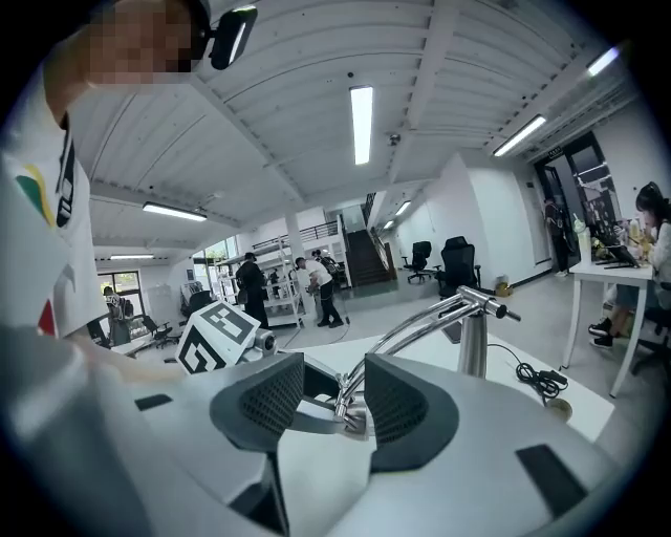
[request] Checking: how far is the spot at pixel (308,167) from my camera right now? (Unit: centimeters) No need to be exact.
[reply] 238 cm
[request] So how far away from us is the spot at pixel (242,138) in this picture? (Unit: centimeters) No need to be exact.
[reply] 129 cm
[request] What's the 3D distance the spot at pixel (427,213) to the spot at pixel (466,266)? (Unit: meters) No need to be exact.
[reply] 2.64 m
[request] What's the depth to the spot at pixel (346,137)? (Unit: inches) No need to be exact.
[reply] 73 in
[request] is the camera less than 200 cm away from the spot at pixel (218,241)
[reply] nope
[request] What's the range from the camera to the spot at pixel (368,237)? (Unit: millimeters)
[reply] 4347 mm
